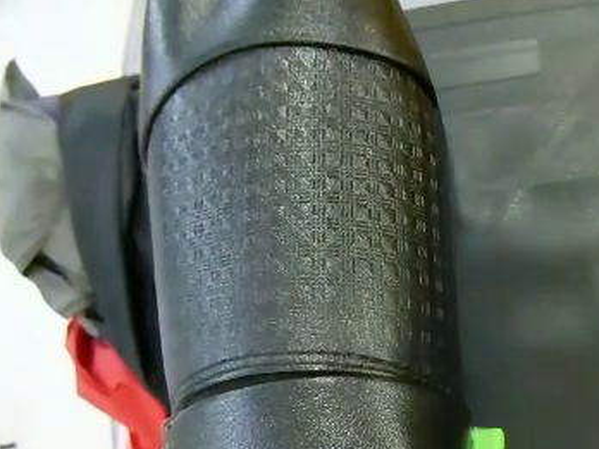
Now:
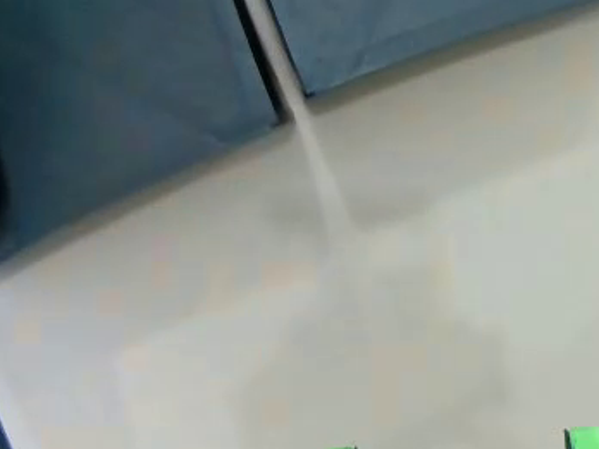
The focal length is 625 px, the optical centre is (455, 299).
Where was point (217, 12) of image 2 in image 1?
out of view
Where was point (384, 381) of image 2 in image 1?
out of view
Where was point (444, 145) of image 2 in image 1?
out of view
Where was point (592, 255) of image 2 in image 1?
out of view
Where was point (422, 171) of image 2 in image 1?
out of view
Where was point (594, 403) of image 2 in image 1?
out of view
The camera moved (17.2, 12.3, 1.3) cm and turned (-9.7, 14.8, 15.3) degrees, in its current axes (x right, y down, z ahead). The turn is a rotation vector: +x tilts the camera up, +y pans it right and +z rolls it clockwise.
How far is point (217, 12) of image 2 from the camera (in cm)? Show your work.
In image 1: out of view, so can't triangulate
Depth ≈ 25.0 cm
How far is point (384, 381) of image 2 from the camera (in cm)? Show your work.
In image 1: out of view, so can't triangulate
Depth ≈ 34.7 cm
